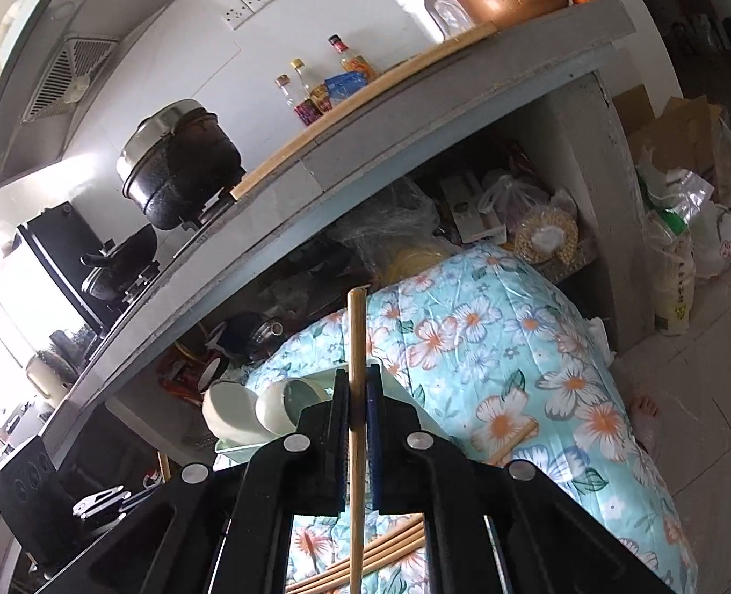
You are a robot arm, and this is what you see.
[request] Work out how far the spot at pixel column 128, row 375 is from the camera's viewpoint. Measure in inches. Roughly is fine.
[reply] 28
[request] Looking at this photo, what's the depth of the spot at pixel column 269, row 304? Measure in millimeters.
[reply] 1026
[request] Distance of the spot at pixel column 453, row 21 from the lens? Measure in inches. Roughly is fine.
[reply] 18
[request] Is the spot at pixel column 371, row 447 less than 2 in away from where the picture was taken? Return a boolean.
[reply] false
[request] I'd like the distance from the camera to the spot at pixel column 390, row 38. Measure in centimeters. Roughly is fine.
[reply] 74
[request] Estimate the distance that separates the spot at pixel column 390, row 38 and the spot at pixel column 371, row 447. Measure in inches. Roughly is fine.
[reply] 40
